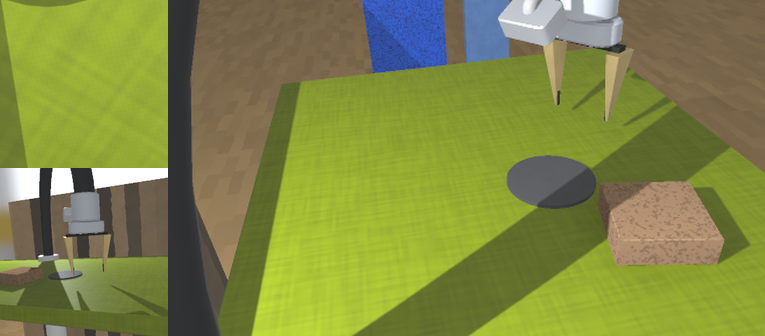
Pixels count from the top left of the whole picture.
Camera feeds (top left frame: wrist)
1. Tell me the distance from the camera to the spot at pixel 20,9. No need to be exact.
Approximately 0.16 m.
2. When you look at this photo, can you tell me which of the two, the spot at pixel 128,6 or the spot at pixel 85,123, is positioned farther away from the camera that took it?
The spot at pixel 85,123 lies farther out.
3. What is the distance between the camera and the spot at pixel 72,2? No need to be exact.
The depth is 0.15 m.
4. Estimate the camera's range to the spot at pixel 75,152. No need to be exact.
It's roughly 0.18 m from the lens.
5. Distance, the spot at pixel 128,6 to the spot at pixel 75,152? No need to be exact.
That's roughly 0.07 m.
